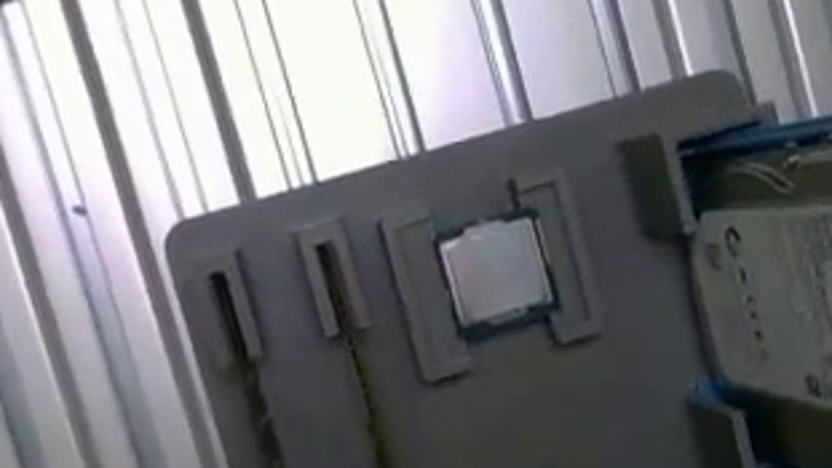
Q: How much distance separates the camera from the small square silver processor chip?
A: 35.3 cm.
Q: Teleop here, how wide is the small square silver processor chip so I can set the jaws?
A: 3.2 cm.
